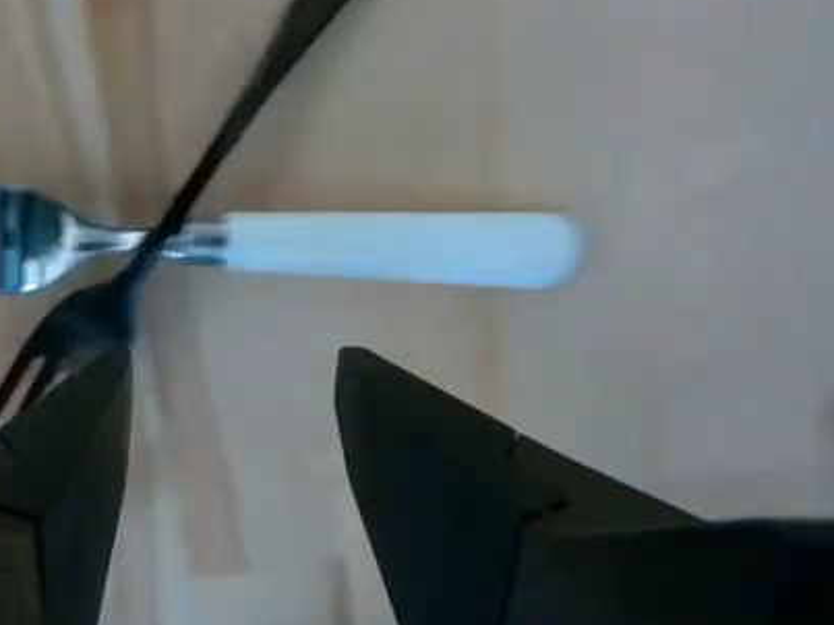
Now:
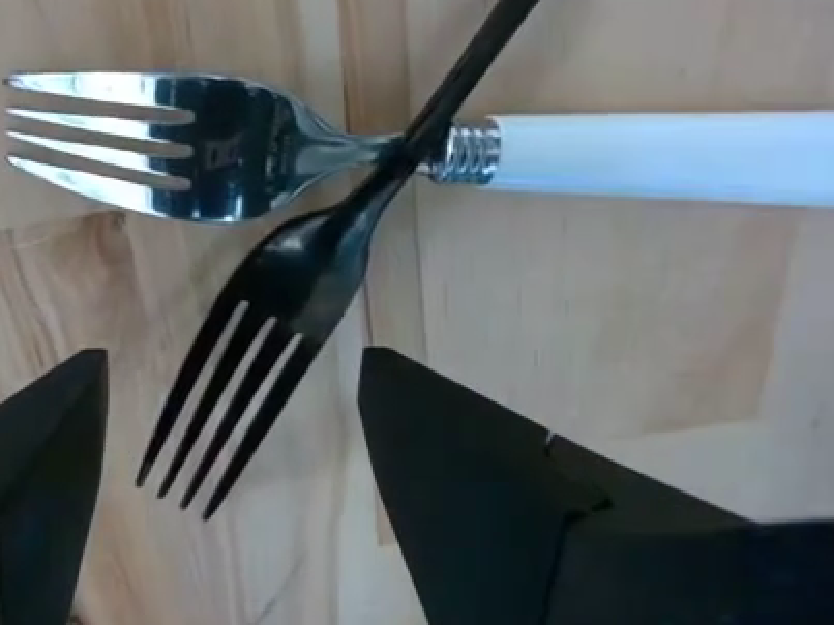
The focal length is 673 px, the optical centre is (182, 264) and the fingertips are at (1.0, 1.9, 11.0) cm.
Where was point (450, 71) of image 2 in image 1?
[186, 182]
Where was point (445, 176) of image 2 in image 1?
[188, 259]
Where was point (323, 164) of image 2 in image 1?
[91, 249]
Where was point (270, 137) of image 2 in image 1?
[47, 230]
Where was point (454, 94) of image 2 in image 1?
[185, 199]
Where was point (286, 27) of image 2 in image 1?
[69, 147]
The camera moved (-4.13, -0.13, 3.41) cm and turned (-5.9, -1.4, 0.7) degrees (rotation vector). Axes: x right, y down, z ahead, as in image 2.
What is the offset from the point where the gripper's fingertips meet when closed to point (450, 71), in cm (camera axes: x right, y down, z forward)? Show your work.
In image 1: (186, 182)
Lens distortion: small
With the camera's turn undone = (186, 182) rotated by (5.9, 1.4, -0.7) degrees = (201, 110)
Disparity in x = 201 − 450 = -249 px
Pixels from centre = 201 − 182 = 19 px
Depth = (focal length × move right − pixels from centre × move ahead) / disparity = (673 × (-4.13) − 19 × 3.41) / (-249) = (-2779.49 − 64.79) / (-249) = -2844.28 / (-249) = 11.4 cm
Right of the camera = (x − centre x) × depth / focal length = (450 − 182) × 11.4 / 673 = 4.5 cm
Down from the camera = (y − centre y) × depth / focal length = (71 − 264) × 11.4 / 673 = -3.3 cm
From the fingertips = (right, down, depth) − fingertips = (4.5, -3.3, 11.4) − (1.0, 1.9, 11.0) = (3.5, -5.2, 0.4) cm
If I closed now, would that point be between the fingertips? no
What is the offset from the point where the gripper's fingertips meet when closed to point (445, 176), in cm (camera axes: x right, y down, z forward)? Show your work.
In image 1: (188, 259)
Lens distortion: small
With the camera's turn undone = (188, 259) rotated by (5.9, 1.4, -0.7) degrees = (204, 189)
Disparity in x = 204 − 445 = -241 px
Pixels from centre = 204 − 182 = 22 px
Depth = (focal length × move right − pixels from centre × move ahead) / disparity = (673 × (-4.13) − 22 × 3.41) / (-241) = (-2779.49 − 75.02) / (-241) = -2854.51 / (-241) = 11.8 cm
Right of the camera = (x − centre x) × depth / focal length = (445 − 182) × 11.8 / 673 = 4.6 cm
Down from the camera = (y − centre y) × depth / focal length = (176 − 264) × 11.8 / 673 = -1.5 cm
From the fingertips = (right, down, depth) − fingertips = (4.6, -1.5, 11.8) − (1.0, 1.9, 11.0) = (3.6, -3.4, 0.8) cm
If I closed now, would that point be between the fingertips? no
